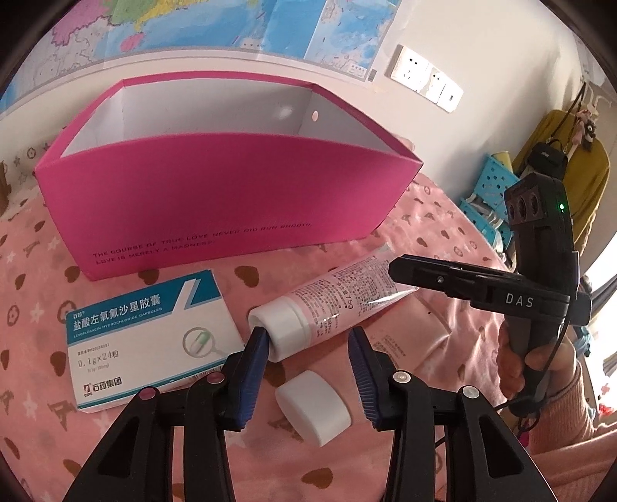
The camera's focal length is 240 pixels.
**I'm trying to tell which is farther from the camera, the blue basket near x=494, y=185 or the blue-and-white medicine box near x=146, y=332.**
blue basket

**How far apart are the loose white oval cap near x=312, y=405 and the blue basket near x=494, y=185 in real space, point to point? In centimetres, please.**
89.4

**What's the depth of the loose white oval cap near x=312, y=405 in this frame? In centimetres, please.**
10.2

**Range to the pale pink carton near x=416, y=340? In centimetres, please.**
15.9

